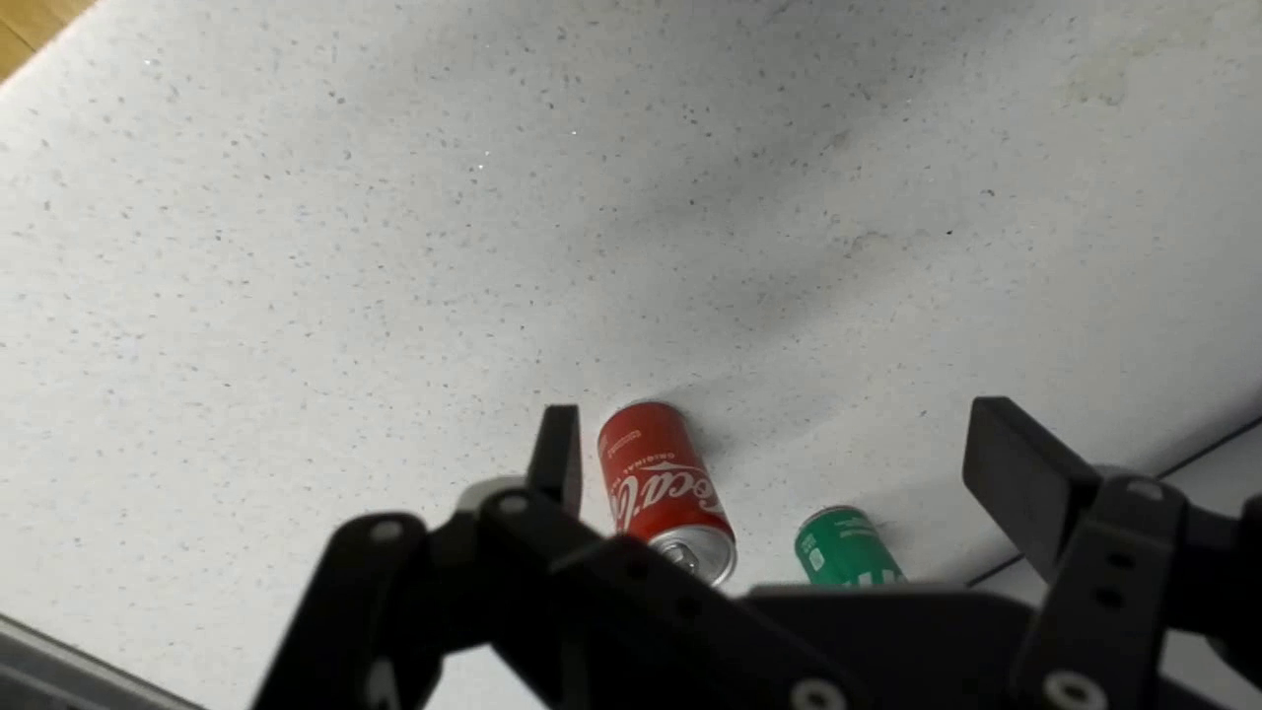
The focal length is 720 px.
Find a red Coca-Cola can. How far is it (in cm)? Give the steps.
Pixel: (664, 499)
Edges: (614, 519), (710, 479)
Span in pixels = sqrt((710 - 614)^2 + (519 - 479)^2) = 104 px
Real span ≈ 5.3 cm
Distance = focal length * real span / span in pixels = 720 * 5.3 / 104 = 36.7 cm
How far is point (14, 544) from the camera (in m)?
0.390
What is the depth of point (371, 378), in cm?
38.1
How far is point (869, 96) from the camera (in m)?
0.355
